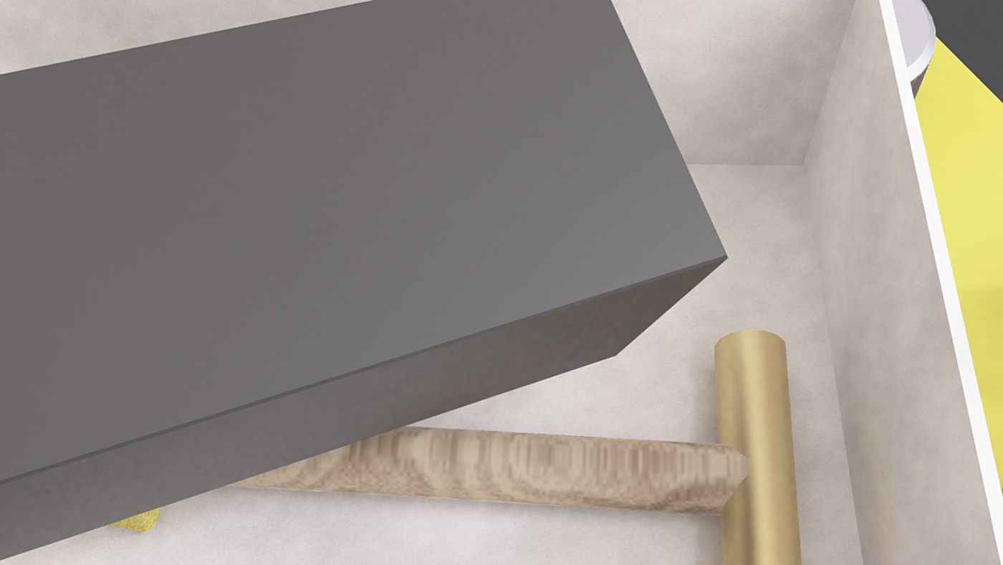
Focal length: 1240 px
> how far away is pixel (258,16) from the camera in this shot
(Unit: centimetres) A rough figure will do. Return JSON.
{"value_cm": 47}
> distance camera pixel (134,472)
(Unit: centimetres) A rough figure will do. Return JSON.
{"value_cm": 31}
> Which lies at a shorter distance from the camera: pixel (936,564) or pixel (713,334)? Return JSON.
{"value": "pixel (936,564)"}
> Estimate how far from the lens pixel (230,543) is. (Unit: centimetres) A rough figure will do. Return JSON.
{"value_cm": 44}
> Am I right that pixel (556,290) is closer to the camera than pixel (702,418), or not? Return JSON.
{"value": true}
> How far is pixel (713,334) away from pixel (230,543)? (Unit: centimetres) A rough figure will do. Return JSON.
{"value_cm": 20}
